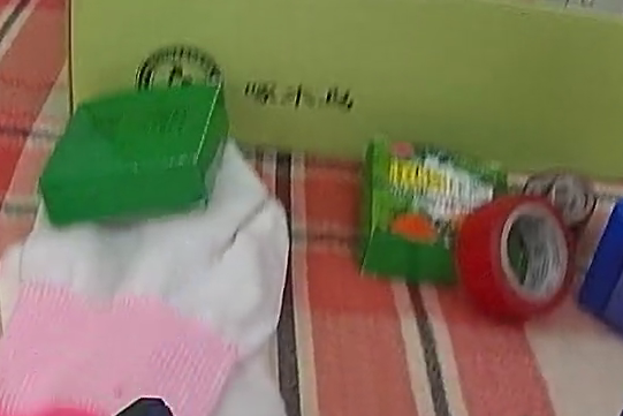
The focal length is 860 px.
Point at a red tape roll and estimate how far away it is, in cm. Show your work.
Pixel: (513, 250)
Edge pixels: (514, 195), (514, 320)
Size in the image = 320 - 195 = 125 px
Actual size ≈ 4.6 cm
Depth = focal length × actual size / size in the image = 860 × 4.6 / 125 = 31.6 cm
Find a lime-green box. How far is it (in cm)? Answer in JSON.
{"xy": [577, 74], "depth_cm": 36.7}
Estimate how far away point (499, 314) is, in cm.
31.8
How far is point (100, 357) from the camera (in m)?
0.239
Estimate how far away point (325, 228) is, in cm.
34.1
